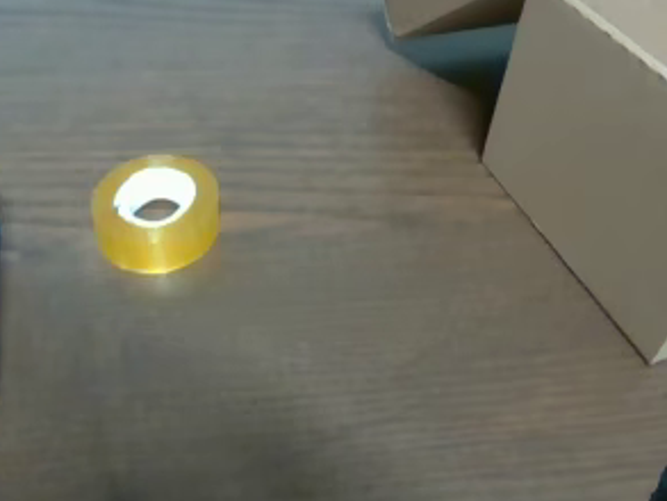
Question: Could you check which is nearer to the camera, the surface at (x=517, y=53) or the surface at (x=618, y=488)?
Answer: The surface at (x=618, y=488).

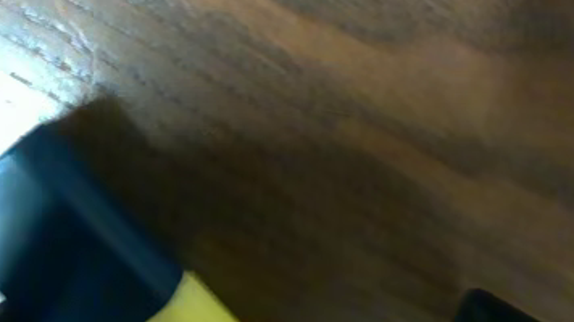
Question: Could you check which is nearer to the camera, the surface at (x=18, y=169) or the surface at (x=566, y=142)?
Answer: The surface at (x=18, y=169).

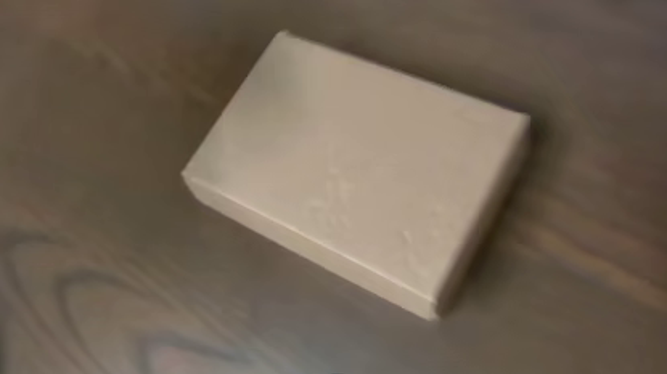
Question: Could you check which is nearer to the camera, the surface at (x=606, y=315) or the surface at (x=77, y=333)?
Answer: The surface at (x=606, y=315).

